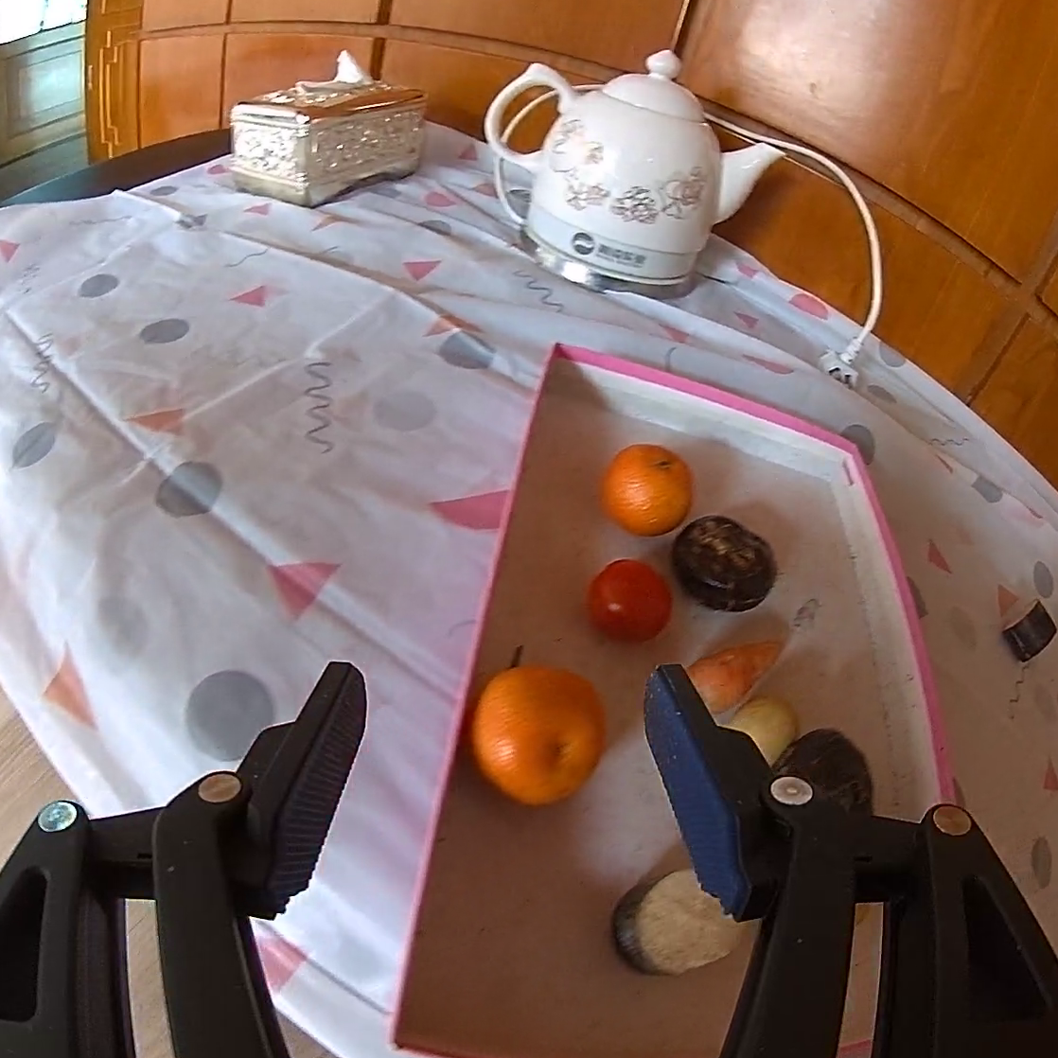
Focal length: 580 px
[request] Does a 20 millimeters opening suffice to grasp the tomato across its width?
[reply] no
[request] As seen in the photo, which lies farther from the camera: the tissue box or the white kettle?
[reply] the tissue box
[request] Checking: how far is the desk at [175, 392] from my camera right now? No need to be exact.
[reply] 252 millimeters
[request] If I'm looking through this camera, how far away is the dark round fruit? No need to be exact.
[reply] 212 millimeters
[request] For my depth test, please say which of the carrot and the large orange is the farther object.
[reply] the carrot
